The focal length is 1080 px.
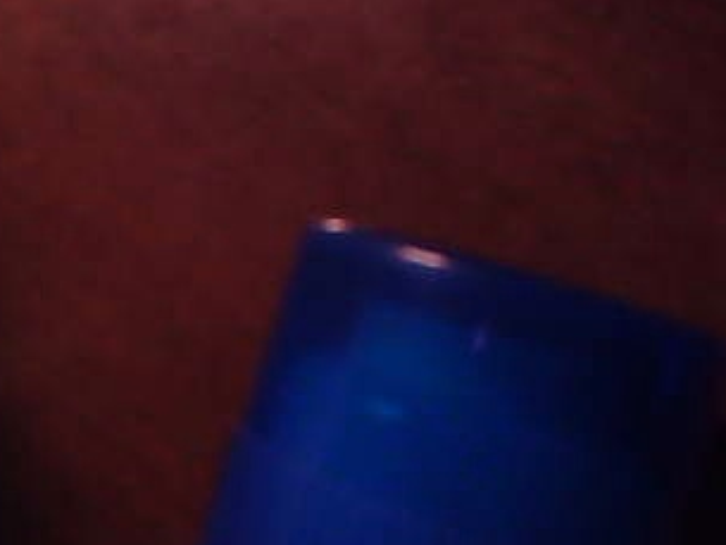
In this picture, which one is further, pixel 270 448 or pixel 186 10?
pixel 186 10

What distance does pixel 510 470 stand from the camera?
77 millimetres

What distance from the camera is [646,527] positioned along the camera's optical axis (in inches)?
3.17

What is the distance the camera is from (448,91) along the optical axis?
11.7cm

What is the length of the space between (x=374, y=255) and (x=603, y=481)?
0.023 meters

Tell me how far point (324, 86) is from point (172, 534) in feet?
0.173

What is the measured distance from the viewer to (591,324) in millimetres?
78

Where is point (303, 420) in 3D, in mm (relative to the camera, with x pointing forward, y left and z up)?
(83, 5, -11)

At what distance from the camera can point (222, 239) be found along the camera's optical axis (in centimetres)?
12.2

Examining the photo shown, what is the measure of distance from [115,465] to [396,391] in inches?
2.18

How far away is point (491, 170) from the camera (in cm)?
11.6

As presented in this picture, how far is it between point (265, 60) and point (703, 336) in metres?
0.060

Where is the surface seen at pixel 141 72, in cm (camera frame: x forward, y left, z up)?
(12.3, 2.6, 2.3)

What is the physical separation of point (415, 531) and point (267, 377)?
0.019 meters

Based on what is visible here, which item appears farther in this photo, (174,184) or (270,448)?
(174,184)

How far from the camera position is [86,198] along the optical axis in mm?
124

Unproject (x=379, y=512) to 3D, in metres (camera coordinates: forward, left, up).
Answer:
(0.077, -0.001, -0.017)

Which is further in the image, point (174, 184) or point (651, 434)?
point (174, 184)

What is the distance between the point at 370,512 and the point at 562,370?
0.017m

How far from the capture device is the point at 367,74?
11.8 cm

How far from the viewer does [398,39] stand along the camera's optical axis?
0.118 m
